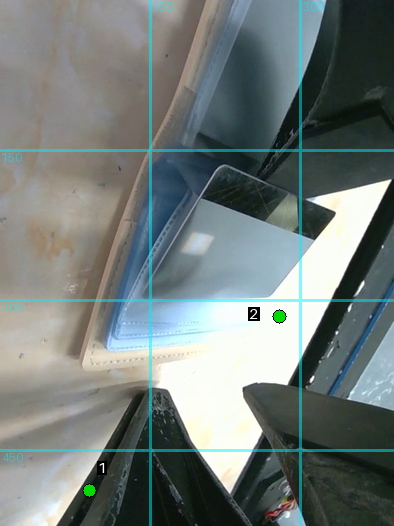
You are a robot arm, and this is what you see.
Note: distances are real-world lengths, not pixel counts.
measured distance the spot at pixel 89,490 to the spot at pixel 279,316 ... 14.3 cm
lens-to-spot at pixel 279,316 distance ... 22.1 cm
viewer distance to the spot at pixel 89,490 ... 11.9 cm
